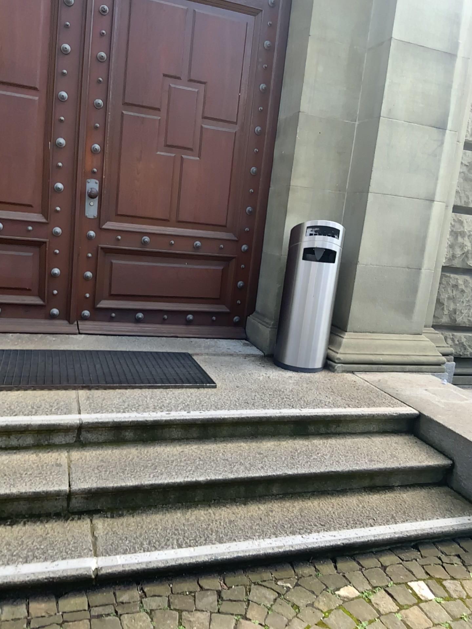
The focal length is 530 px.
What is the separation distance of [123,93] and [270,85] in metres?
1.13

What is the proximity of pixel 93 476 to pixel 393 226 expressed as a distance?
8.99 feet

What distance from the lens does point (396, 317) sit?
13.3 ft

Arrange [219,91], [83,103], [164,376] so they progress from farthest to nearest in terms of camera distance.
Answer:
[219,91] → [83,103] → [164,376]

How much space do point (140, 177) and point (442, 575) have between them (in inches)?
124

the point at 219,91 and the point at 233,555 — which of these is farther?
the point at 219,91

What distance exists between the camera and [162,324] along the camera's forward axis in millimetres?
4145

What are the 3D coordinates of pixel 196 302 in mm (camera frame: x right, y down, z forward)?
(-313, -44, 4273)

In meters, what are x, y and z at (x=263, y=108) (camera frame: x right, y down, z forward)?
(0.22, -1.56, 4.11)

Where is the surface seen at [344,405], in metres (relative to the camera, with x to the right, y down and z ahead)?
(0.65, 0.58, 3.13)

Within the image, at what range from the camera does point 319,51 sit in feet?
12.3

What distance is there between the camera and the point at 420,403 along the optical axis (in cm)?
325

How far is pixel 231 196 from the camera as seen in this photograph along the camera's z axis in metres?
4.18

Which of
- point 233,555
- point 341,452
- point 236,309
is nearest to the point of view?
point 233,555

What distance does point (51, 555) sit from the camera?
1.95 meters

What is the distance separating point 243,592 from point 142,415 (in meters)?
0.97

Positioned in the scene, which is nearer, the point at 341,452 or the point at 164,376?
the point at 341,452

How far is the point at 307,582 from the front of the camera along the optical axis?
2.12 m

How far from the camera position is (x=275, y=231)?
4.02 meters

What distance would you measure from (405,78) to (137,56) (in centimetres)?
190

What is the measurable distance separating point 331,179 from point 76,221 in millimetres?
1905

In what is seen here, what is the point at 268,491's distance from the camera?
2.55 m

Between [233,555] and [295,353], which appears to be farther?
[295,353]
